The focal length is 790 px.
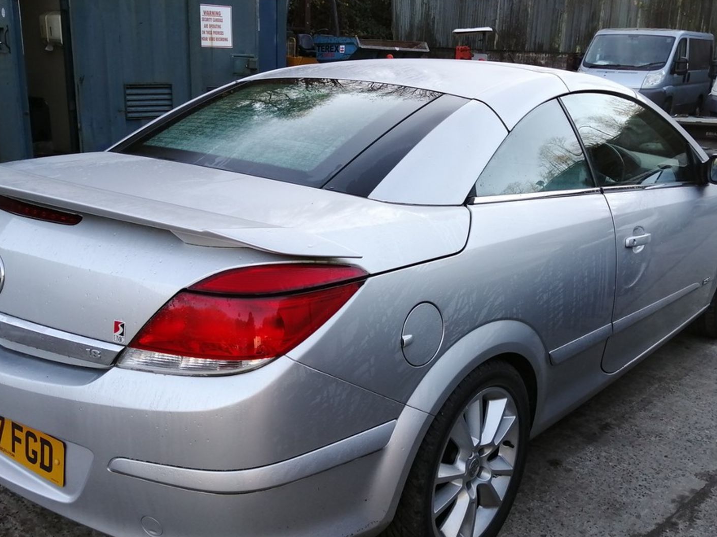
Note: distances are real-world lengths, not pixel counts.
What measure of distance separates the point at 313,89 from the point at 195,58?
5902 mm

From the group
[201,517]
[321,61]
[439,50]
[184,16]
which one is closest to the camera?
[201,517]

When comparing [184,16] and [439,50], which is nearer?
[184,16]

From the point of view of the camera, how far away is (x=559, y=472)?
9.98 ft

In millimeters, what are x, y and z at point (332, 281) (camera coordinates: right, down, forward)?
(-60, 32, 1849)

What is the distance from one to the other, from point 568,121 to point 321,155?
1.06m

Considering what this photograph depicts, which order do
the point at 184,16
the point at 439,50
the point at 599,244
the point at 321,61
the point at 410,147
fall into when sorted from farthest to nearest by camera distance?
the point at 439,50 > the point at 321,61 > the point at 184,16 > the point at 599,244 > the point at 410,147

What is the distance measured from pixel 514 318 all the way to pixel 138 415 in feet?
3.83

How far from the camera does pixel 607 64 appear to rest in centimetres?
1348

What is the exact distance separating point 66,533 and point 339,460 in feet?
3.85

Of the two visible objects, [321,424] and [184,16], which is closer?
[321,424]

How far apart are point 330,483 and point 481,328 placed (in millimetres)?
648

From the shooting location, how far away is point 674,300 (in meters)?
3.61

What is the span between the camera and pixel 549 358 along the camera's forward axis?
8.69ft

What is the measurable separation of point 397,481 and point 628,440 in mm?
1644

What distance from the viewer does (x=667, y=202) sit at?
3.41 meters

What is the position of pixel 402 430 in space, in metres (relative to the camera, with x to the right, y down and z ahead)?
(0.11, 0.42, 2.03)

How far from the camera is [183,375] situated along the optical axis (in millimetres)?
1781

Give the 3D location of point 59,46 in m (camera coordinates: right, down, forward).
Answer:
(-2.96, -2.21, 8.03)

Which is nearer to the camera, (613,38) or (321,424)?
(321,424)

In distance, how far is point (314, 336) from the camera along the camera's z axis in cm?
181

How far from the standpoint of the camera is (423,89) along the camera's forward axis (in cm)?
277

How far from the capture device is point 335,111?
271cm
